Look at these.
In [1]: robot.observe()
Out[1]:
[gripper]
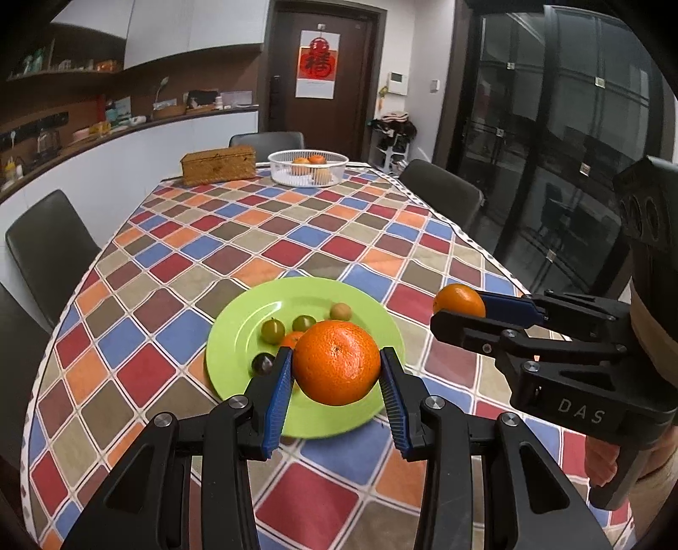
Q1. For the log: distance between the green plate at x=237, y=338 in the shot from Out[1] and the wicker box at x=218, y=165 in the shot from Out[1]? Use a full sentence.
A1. The actual distance between the green plate at x=237, y=338 in the shot from Out[1] and the wicker box at x=218, y=165 in the shot from Out[1] is close to 685 mm.

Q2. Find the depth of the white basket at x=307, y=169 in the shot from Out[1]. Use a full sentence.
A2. As far as I can tell, the white basket at x=307, y=169 in the shot from Out[1] is 689 mm from the camera.

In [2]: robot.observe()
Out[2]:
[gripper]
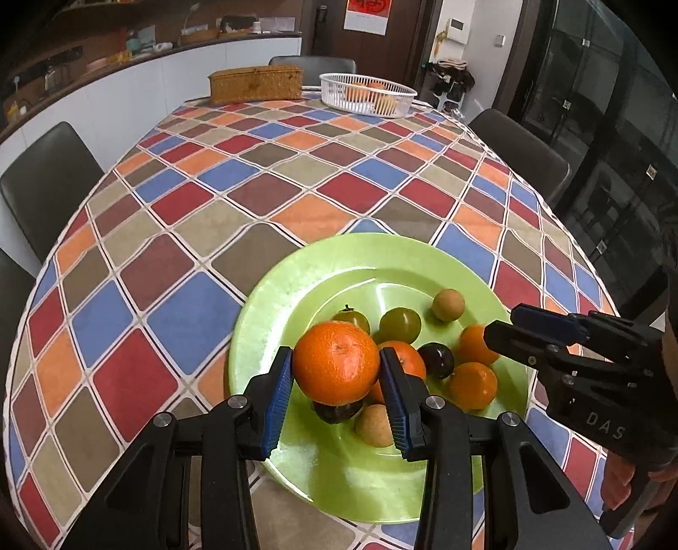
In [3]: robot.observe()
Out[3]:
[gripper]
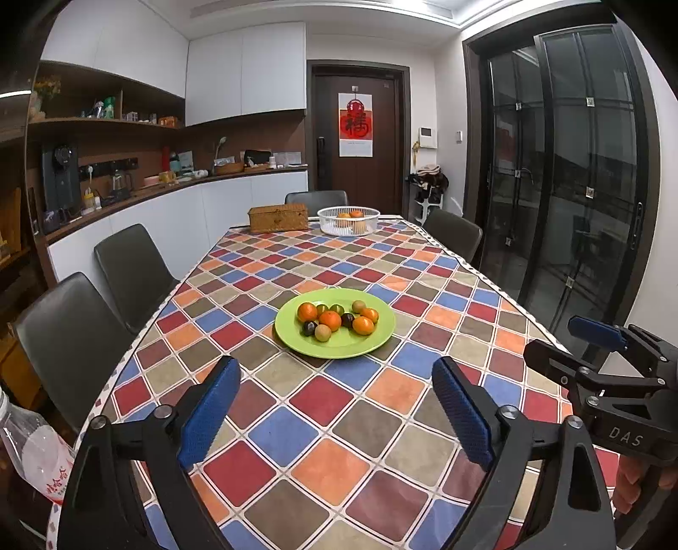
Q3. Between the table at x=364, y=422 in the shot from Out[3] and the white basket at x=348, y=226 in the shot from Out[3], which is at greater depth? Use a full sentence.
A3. Looking at the table at x=364, y=422 in the shot from Out[3] and the white basket at x=348, y=226 in the shot from Out[3], the one further back is the white basket.

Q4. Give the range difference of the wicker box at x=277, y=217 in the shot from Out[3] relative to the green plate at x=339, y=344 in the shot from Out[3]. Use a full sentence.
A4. The wicker box at x=277, y=217 in the shot from Out[3] is more remote from the camera than the green plate at x=339, y=344 in the shot from Out[3] by 621 mm.

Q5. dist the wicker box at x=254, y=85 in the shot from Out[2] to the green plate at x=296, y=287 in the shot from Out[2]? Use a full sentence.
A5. The 3D distance between the wicker box at x=254, y=85 in the shot from Out[2] and the green plate at x=296, y=287 in the shot from Out[2] comes to 647 mm.

